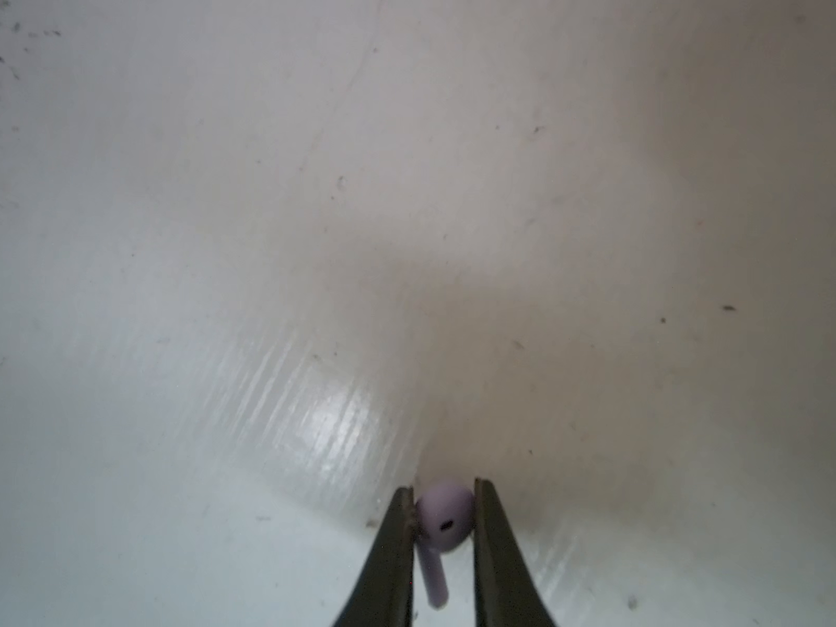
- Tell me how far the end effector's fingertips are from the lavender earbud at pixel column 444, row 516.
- 0.2 inches.
